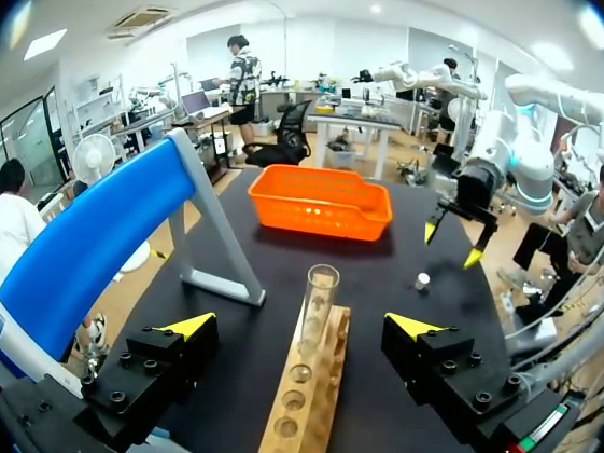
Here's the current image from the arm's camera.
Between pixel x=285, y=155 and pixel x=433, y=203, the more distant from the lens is pixel x=285, y=155.
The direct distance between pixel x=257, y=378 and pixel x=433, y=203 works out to 63.9 centimetres.
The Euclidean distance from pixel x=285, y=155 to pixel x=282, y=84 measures 306.3 centimetres.
